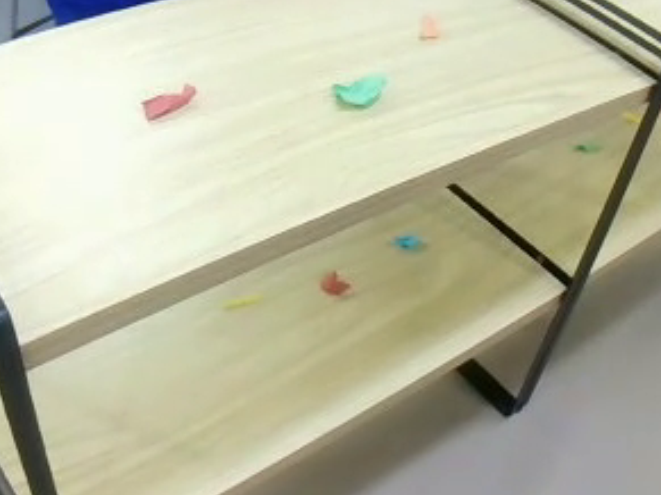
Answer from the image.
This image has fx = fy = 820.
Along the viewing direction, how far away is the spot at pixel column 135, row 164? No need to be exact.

35 cm

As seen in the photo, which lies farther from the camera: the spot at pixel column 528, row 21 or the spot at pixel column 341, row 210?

the spot at pixel column 528, row 21

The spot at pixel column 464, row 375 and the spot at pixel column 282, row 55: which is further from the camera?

the spot at pixel column 464, row 375

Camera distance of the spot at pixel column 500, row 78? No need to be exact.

44 cm

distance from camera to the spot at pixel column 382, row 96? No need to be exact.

41 cm

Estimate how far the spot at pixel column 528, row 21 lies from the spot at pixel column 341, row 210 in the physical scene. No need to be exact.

23 cm

